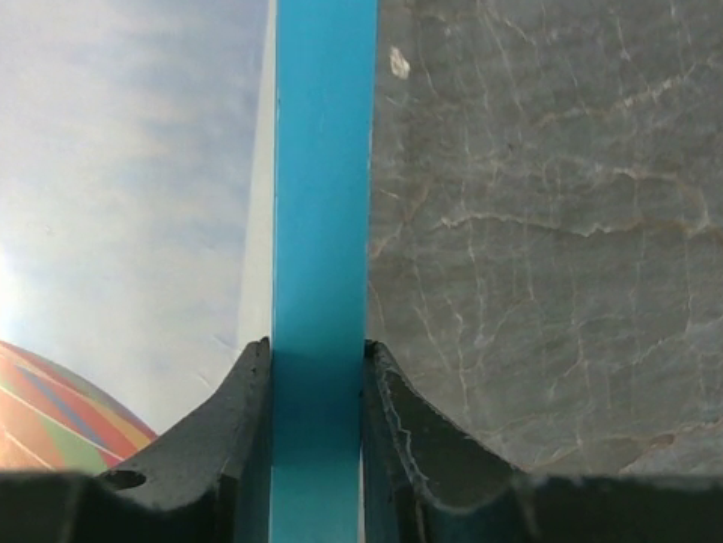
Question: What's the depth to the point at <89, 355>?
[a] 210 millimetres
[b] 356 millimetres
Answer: [a] 210 millimetres

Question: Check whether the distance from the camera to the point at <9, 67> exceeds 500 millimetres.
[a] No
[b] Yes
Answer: [a] No

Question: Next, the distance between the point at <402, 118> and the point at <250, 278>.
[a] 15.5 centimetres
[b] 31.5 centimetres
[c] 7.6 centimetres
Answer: [c] 7.6 centimetres

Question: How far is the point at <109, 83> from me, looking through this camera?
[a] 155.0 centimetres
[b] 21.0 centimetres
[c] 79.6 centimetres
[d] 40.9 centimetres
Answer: [b] 21.0 centimetres

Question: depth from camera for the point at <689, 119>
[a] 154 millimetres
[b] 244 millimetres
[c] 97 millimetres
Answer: [b] 244 millimetres

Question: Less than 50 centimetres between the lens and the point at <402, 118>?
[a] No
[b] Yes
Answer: [b] Yes

